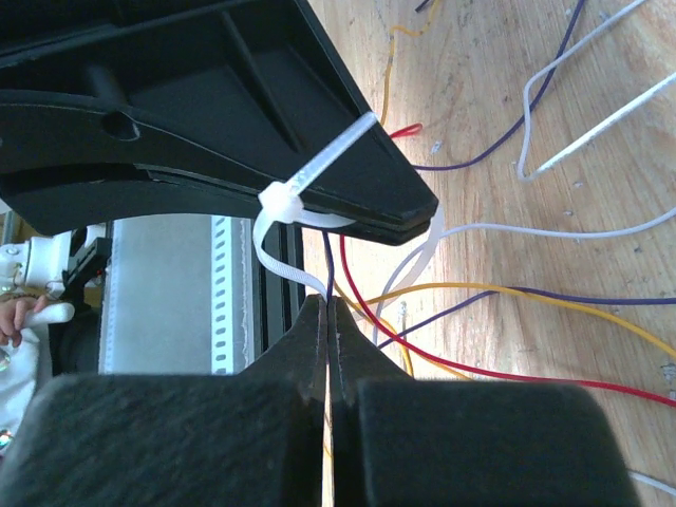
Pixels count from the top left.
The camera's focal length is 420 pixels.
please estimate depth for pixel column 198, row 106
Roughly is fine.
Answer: 11 centimetres
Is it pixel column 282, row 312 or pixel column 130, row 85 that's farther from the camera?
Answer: pixel column 282, row 312
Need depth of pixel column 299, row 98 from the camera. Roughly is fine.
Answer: 12 centimetres
